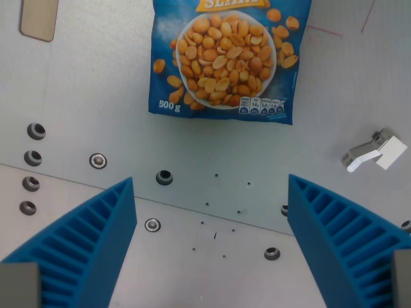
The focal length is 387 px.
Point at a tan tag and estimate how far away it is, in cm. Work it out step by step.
Location: (40, 19)
Endpoints: (21, 18), (55, 21)
Apparent size = √((55 - 21)² + (21 - 18)²) = 34 px
True size ≈ 3.1 cm
Depth = focal length × true size / apparent size = 387 × 3.1 / 34 = 35.3 cm
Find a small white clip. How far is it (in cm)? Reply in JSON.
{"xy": [375, 153], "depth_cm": 39.2}
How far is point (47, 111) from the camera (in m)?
0.392
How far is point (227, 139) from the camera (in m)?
0.404
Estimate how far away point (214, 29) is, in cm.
32.7
